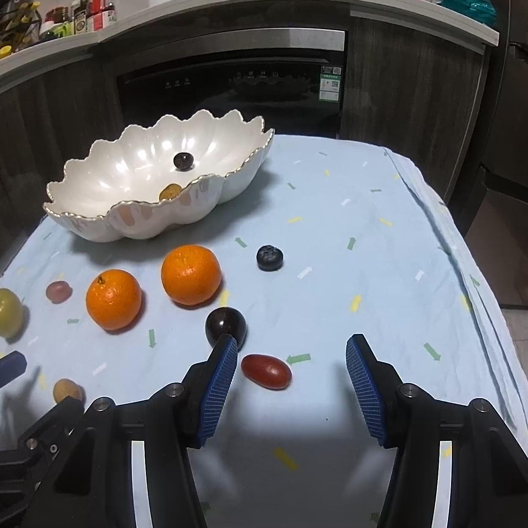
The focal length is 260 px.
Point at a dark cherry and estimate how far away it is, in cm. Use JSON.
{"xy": [223, 320], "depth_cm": 14.8}
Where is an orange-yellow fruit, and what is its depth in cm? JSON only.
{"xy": [190, 270], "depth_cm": 16.4}
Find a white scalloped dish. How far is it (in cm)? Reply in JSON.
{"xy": [105, 198], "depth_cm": 27.1}
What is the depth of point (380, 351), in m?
0.154
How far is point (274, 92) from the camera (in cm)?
47.8
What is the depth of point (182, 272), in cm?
16.3
